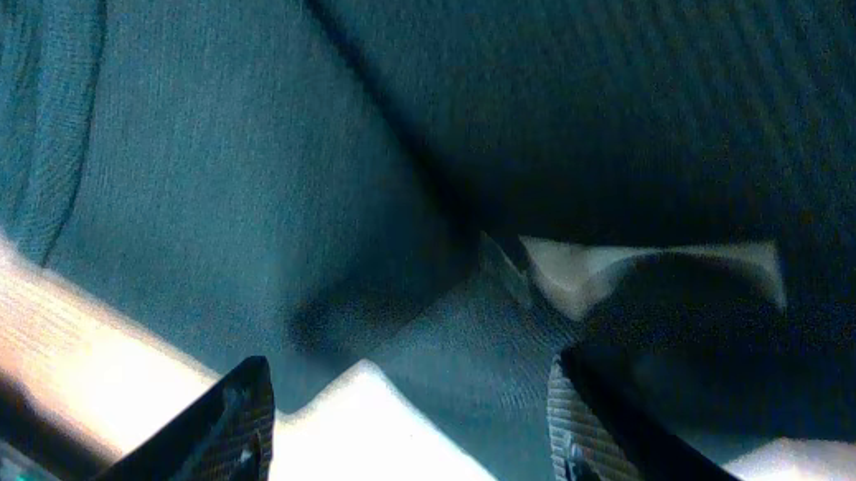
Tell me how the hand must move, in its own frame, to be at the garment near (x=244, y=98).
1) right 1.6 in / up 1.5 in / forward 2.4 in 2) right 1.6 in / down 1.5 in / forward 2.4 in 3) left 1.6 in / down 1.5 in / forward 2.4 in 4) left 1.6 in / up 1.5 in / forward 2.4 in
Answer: 4)
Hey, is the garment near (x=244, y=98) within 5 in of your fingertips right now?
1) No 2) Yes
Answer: 2)
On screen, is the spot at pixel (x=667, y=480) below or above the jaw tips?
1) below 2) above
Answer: 1)
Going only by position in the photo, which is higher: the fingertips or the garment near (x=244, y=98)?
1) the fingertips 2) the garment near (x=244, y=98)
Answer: 2)
